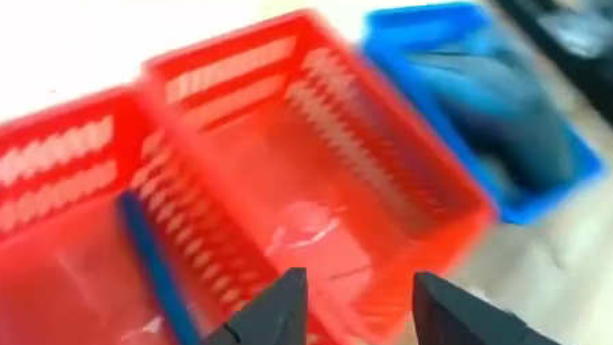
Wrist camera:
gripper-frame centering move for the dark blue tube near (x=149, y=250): left by 8.8 cm and down by 2.8 cm
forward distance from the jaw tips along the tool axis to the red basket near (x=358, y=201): 15.6 cm
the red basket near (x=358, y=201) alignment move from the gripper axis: right by 1.2 cm and down by 3.0 cm
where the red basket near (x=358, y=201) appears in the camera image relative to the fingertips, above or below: above
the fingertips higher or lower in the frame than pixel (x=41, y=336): higher
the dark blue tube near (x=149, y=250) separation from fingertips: 12.4 cm
